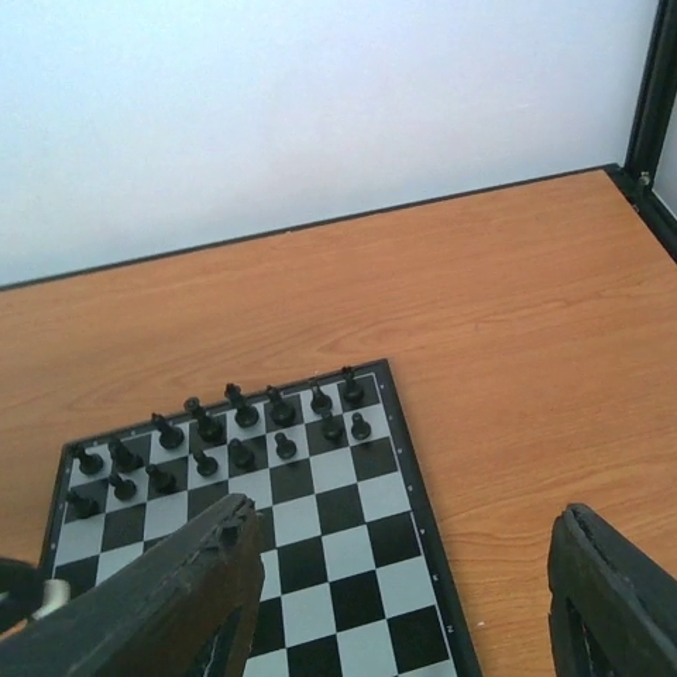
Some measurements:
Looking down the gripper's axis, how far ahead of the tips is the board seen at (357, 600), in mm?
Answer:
161 mm
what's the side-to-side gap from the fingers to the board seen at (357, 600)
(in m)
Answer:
left: 0.032 m
